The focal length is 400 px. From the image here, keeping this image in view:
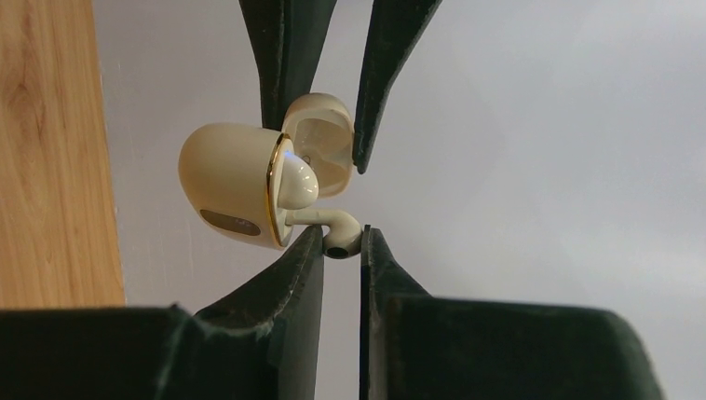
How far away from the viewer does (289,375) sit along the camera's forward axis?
71 millimetres

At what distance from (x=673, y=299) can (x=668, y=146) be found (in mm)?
257

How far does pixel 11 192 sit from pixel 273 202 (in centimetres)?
31.1

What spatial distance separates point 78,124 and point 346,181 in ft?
1.31

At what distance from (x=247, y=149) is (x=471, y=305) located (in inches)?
3.33

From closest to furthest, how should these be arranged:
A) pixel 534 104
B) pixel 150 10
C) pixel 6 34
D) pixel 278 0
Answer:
pixel 278 0 < pixel 6 34 < pixel 150 10 < pixel 534 104

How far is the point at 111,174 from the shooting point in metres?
0.49

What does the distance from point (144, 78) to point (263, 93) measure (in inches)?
17.31

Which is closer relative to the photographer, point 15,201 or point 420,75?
point 15,201

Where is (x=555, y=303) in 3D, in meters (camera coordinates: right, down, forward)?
(0.317, 0.161, 0.626)

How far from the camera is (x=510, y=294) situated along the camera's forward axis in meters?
0.61

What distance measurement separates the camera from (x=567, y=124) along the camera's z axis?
0.59 m

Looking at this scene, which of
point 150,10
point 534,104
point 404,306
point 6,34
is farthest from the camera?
point 534,104

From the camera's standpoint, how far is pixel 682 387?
0.70 metres

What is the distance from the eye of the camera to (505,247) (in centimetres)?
59.8

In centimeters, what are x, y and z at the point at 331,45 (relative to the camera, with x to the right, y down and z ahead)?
(-2.8, -20.2, 51.7)

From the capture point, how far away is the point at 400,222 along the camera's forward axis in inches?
22.18

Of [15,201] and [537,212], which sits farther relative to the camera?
[537,212]

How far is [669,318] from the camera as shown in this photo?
67.2 centimetres

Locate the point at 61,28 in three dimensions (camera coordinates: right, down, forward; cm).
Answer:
(-28.9, -17.0, 38.6)

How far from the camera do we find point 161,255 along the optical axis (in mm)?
512

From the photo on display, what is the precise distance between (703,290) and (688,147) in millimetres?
247

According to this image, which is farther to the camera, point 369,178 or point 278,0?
point 369,178
